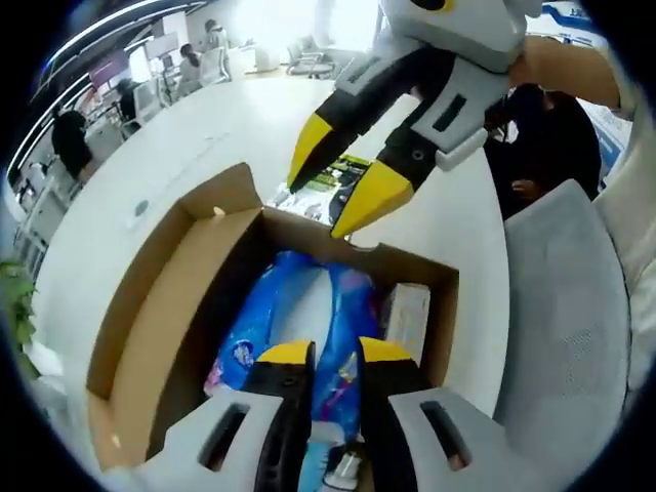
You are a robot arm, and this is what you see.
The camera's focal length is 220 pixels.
The depth gap between the blue pack located at x=308, y=308 and the farther point x=487, y=245 is 12 cm.
Measured from the camera, point x=166, y=359 is 9 cm away.
The 3D distance between point x=487, y=245 and the blue pack located at x=308, y=308 comes to 26 cm.
The distance between the lens and point x=224, y=74 is 199 cm.
Along the camera's viewing axis, point x=208, y=193 is 18 cm out.
The segment joining point x=279, y=63 and point x=166, y=359 has a length of 500 cm.
